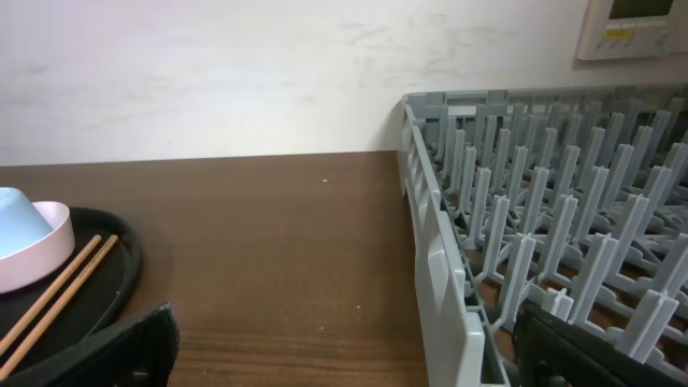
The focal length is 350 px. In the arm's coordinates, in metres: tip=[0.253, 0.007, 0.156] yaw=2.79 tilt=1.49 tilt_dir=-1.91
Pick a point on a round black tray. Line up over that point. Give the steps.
Round black tray: at (89, 313)
Where the gripper would land: below the picture
Offset right in the picture ≈ -0.247 m
Offset up in the picture ≈ 0.157 m
Picture right, in the arm's axes = (cos(yaw), sin(yaw)) = (cos(2.79), sin(2.79)) = (-0.939, 0.344)
Picture up, in the arm's axes = (-sin(yaw), cos(yaw)) = (-0.344, -0.939)
Move = offset right · picture right + offset up · picture up = -0.247 · (-0.939, 0.344) + 0.157 · (-0.344, -0.939) = (0.178, -0.232) m
Goal = tip + move = (0.253, 0.007) + (0.178, -0.232) = (0.431, -0.225) m
Distance to move = √(0.178² + (-0.232)²) = 0.292 m
Lined up before the move (within 0.02 m)? 0.292 ≥ 0.02, so no
